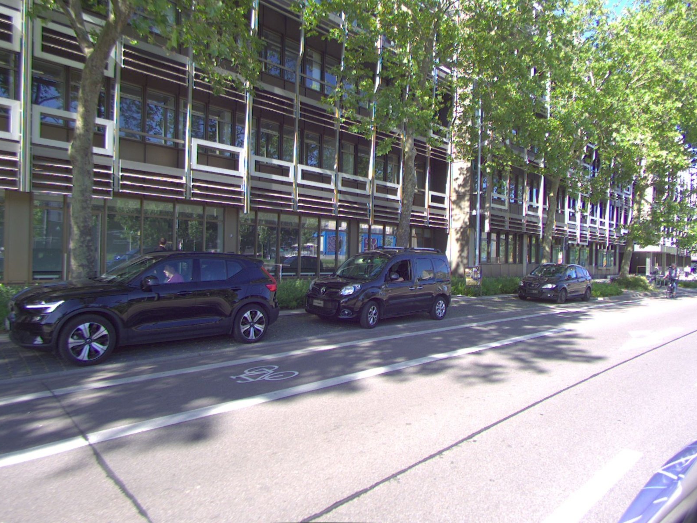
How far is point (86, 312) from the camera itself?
621 cm

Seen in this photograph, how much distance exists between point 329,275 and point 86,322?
19.3ft

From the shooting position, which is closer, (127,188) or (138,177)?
(127,188)

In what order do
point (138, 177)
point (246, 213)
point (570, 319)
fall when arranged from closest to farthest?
1. point (570, 319)
2. point (138, 177)
3. point (246, 213)

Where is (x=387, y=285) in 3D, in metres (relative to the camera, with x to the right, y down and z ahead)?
(0.91, 0.54, 10.20)

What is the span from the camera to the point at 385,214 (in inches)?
918

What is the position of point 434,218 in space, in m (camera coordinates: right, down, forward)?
(5.23, -2.54, 26.75)

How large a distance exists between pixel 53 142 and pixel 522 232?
29109mm

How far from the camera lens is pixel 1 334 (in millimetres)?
7074

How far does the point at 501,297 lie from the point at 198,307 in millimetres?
14151

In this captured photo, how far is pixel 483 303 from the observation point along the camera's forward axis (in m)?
15.8

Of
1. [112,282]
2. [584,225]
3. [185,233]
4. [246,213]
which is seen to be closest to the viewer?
[112,282]

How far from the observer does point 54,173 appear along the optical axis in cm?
1262

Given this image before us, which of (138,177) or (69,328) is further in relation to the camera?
(138,177)

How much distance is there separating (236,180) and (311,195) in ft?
16.0

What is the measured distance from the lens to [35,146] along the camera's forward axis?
12.3 m

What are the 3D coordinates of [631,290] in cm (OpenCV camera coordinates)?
(1623, 157, 2590)

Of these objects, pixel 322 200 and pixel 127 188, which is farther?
pixel 322 200

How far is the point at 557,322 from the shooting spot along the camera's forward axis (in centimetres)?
1165

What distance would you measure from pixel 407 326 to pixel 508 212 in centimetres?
1987

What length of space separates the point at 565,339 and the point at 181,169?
1321cm

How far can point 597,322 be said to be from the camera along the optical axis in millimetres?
11701

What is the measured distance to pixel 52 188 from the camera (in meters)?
13.0
